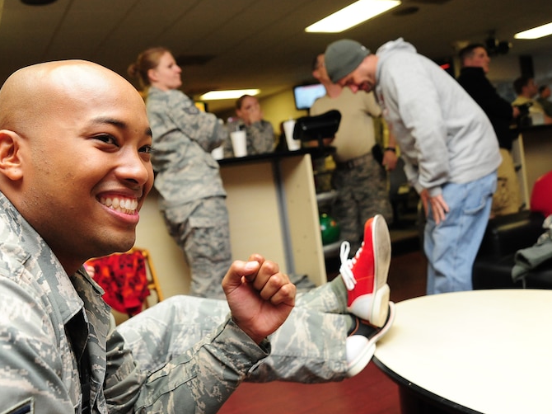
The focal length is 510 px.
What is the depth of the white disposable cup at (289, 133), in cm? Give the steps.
Edge pixels: (288, 119), (295, 150)
Physical size ≈ 20.7 cm
Size in pixels = √((295 - 288)² + (150 - 119)²) = 32 px
Distance from the camera = focal length × physical size / size in pixels = 510 × 20.7 / 32 = 329.9 cm
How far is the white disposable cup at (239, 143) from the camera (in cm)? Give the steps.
Edge pixels: (237, 130), (241, 157)
Physical size ≈ 16.4 cm
Size in pixels = √((241 - 237)² + (157 - 130)²) = 27 px
Distance from the camera = focal length × physical size / size in pixels = 510 × 16.4 / 27 = 309.8 cm
